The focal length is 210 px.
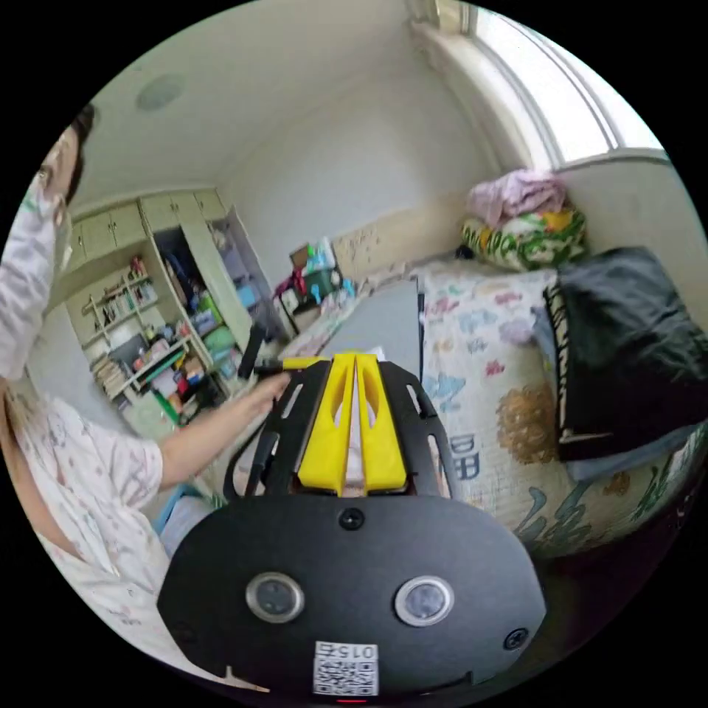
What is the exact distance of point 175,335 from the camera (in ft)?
14.215

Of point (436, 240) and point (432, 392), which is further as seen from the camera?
point (436, 240)

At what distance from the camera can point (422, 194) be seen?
379.7 centimetres

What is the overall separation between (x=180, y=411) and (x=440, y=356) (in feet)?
20.086

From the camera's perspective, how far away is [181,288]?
14.106ft

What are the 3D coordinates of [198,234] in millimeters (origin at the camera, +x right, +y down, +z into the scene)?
(-4667, -3927, 4578)

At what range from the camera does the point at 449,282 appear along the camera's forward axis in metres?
2.683

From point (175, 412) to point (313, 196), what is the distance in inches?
264.94

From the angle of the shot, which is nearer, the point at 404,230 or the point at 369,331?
the point at 369,331

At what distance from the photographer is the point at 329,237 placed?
5.030m

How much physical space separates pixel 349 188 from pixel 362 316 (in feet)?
13.144

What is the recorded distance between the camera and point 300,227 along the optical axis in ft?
16.721

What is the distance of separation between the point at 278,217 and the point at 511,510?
282.72 inches

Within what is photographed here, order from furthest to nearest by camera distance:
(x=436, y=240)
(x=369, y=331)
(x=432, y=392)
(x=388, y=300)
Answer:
(x=436, y=240)
(x=388, y=300)
(x=369, y=331)
(x=432, y=392)

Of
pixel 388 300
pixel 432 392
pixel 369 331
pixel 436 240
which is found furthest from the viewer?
pixel 436 240

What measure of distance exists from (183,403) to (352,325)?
17.195ft

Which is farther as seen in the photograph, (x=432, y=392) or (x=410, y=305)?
(x=410, y=305)

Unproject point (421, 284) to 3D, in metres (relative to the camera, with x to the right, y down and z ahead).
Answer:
(1.097, -1.283, 3.126)

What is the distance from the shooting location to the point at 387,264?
4.902 m

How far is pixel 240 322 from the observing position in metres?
5.819

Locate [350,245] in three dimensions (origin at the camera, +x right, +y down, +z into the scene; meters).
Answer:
(-0.063, -3.077, 4.967)

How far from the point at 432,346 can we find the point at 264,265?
647.7cm

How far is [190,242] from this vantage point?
434.3 cm
